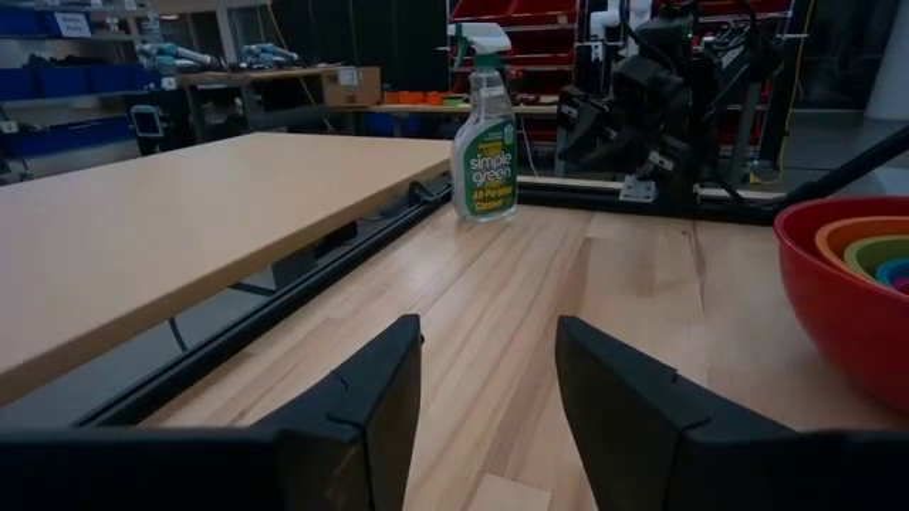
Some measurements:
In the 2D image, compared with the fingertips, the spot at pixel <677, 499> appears lower.
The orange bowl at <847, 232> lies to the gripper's right.
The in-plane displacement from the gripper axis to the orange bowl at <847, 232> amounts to 310 millimetres right and 51 millimetres down.
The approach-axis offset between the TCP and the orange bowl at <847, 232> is 266 millimetres.
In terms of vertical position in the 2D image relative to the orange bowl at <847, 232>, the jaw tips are further down.
